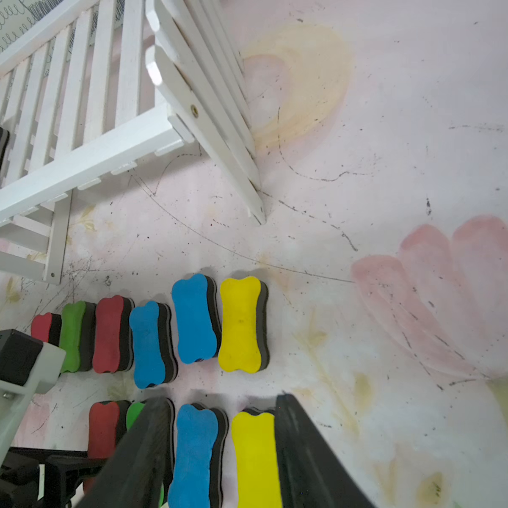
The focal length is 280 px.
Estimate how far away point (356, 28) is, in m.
0.287
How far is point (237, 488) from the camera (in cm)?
20.1
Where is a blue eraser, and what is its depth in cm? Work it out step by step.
Location: (194, 291)
Edge pixels: (176, 320), (217, 315)
Apparent span = √((217 - 176)² + (320 - 315)²) = 41 px
True span ≈ 3.9 cm
Distance = focal length × true span / apparent span = 280 × 3.9 / 41 = 26.6 cm
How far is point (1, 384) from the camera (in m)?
0.188
